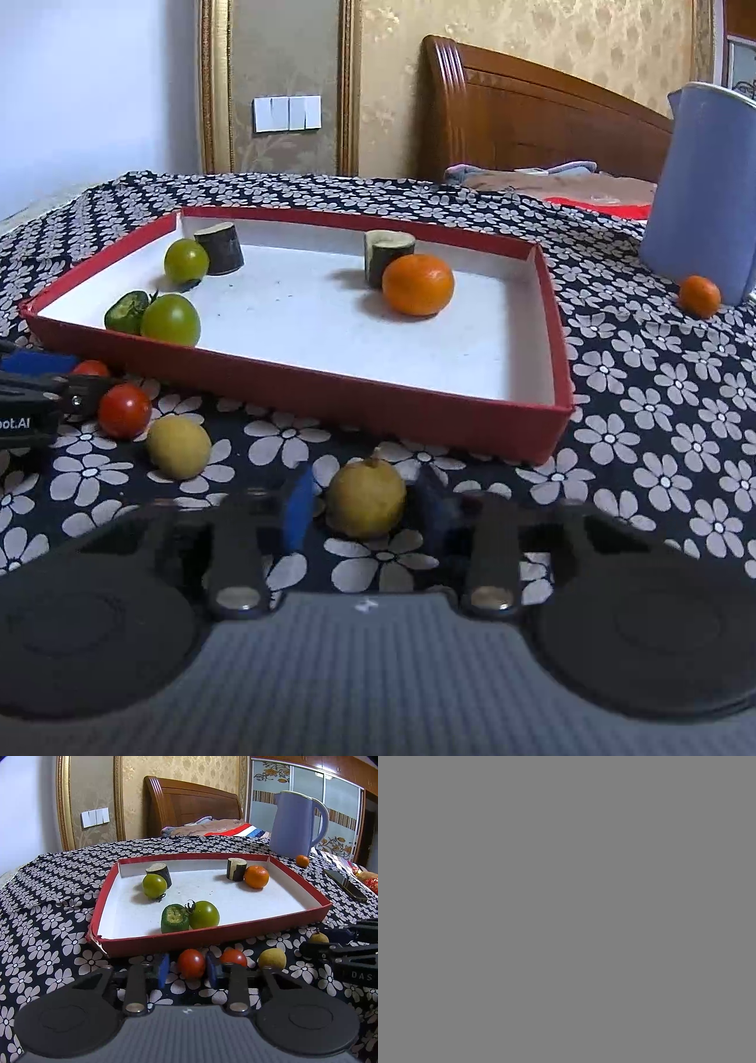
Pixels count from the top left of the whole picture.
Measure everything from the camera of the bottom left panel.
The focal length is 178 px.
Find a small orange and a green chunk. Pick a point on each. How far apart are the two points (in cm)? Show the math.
Small orange: pixel (302, 861), depth ≈ 41.7 cm
Green chunk: pixel (174, 918), depth ≈ 17.7 cm
Gap across the image ≈ 38.1 cm
Depth gap = 41.7 - 17.7 = 24.0 cm
Total distance = √(gap across the image² + depth gap²) = √(38.1² + 24.0²) = 45.0 cm
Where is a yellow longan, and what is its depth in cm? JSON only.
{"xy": [272, 958], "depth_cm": 14.8}
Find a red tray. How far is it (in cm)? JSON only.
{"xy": [212, 939], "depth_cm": 17.3}
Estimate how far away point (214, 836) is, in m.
0.597
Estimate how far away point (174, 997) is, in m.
0.136
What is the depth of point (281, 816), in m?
0.460
